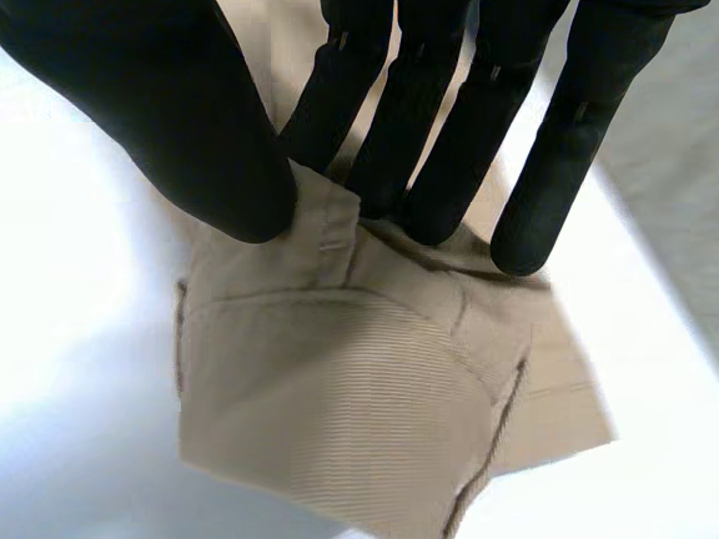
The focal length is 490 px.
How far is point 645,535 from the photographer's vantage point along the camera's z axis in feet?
1.180

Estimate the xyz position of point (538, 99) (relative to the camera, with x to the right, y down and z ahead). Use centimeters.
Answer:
(25.9, -24.7, 70.0)

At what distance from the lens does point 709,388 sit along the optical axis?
1.828ft

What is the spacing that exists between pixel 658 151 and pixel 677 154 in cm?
2.3

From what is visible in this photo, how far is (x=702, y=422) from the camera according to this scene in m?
0.504

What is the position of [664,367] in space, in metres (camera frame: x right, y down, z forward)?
(0.329, 0.106, 0.524)

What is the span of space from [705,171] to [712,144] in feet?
0.111

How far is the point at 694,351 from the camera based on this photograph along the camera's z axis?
0.573 meters

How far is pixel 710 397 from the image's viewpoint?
548 millimetres

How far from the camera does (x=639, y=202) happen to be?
66.1cm

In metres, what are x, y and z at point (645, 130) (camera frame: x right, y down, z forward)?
(0.389, -0.189, 0.652)

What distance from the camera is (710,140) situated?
23.45 inches

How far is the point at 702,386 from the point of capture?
0.548 m

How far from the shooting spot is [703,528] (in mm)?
403

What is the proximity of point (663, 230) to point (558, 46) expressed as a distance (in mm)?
321
